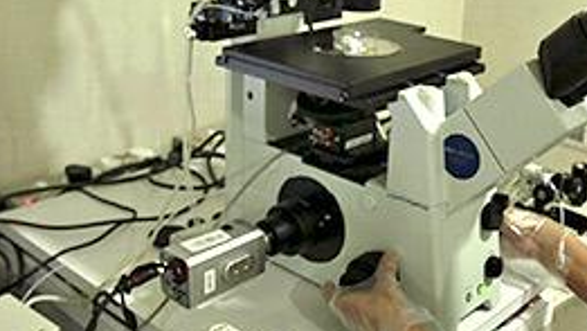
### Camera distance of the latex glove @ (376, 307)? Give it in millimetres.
1103

